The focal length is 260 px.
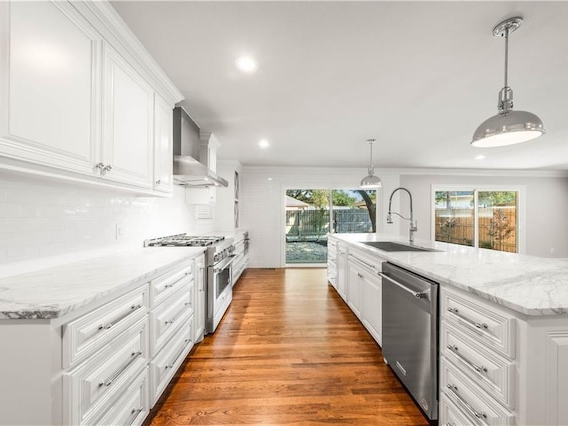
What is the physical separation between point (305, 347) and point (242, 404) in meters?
0.84

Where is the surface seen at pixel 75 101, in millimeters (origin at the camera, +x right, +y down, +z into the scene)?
(-1044, -559, 1325)

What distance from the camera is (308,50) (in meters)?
1.74

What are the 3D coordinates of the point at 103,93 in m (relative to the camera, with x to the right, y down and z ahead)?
(-1.04, -0.69, 1.52)

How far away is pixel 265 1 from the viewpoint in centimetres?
135

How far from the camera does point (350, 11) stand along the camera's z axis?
1396 millimetres

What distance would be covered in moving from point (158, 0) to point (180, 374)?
245 cm

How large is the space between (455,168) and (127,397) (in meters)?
7.54

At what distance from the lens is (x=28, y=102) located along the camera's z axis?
1090 mm

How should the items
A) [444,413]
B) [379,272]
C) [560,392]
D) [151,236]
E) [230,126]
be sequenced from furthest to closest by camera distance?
[230,126] → [151,236] → [379,272] → [444,413] → [560,392]

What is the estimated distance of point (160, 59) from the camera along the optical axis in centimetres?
189

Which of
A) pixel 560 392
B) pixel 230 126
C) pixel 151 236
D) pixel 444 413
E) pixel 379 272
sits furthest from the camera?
pixel 230 126

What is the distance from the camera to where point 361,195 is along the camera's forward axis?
21.1ft

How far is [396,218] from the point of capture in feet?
21.0

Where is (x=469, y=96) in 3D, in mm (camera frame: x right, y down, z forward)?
(1771, -1107, 2418)

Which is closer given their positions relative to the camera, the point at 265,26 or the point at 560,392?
the point at 560,392

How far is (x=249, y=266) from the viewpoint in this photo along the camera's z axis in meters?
6.11

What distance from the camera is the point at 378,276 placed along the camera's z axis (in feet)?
7.44

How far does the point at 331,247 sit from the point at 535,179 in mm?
6358

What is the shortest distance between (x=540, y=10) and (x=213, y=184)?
3248mm

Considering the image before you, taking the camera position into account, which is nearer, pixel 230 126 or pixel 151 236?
pixel 151 236

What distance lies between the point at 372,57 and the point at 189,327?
8.29 feet

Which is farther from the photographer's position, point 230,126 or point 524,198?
point 524,198
